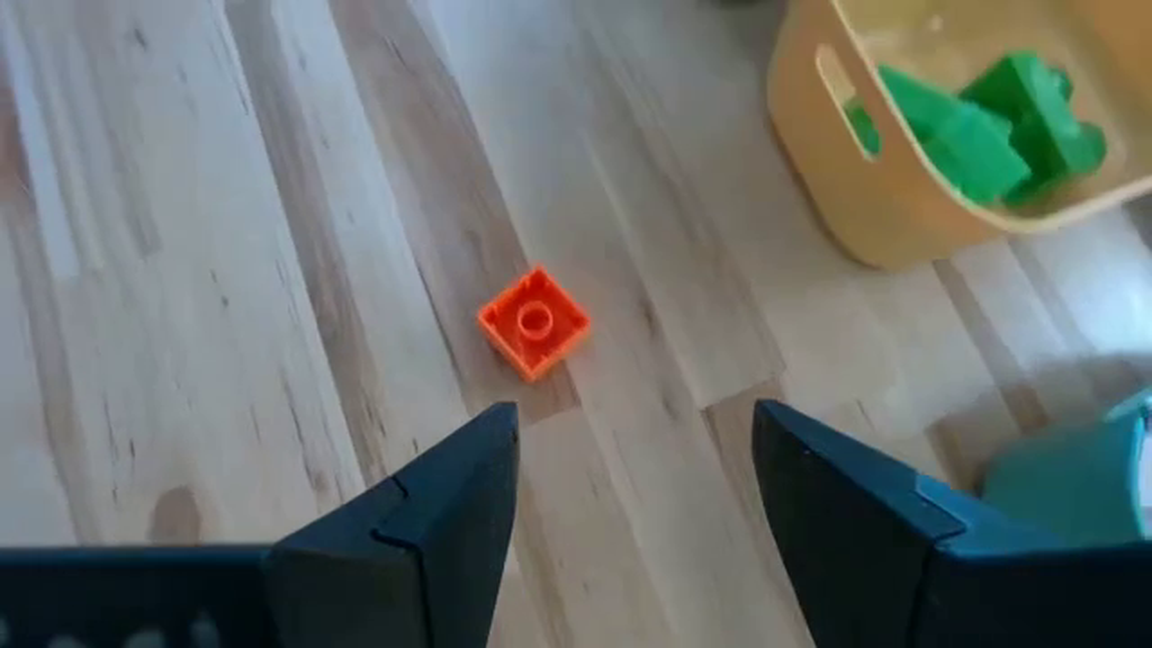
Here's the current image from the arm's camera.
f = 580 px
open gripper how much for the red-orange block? Somewhere near 3.4 centimeters.
